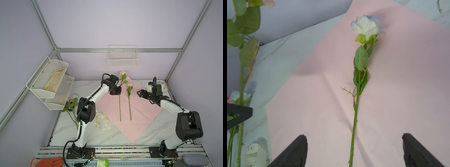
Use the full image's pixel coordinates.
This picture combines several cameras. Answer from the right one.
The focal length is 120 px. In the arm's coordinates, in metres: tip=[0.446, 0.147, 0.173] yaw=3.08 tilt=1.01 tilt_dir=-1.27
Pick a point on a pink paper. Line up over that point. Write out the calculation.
Pink paper: at (424, 89)
Going straight down, the gripper lands at: (392, 136)
Gap right in the picture ≈ 0.065 m
Gap up in the picture ≈ 0.069 m
Picture right, in the arm's axes = (cos(yaw), sin(yaw)) = (cos(3.08), sin(3.08)) = (-0.998, 0.062)
Picture up, in the arm's axes = (-sin(yaw), cos(yaw)) = (-0.062, -0.998)
Move = gap right · picture right + gap up · picture up = 0.065 · (-0.998, 0.062) + 0.069 · (-0.062, -0.998) = (-0.069, -0.065) m
Goal = tip + move = (0.446, 0.147) + (-0.069, -0.065) = (0.377, 0.082) m
Distance to move = √((-0.069)² + (-0.065)²) = 0.095 m
Lined up already (within 0.02 m)? 0.095 ≥ 0.02, so no
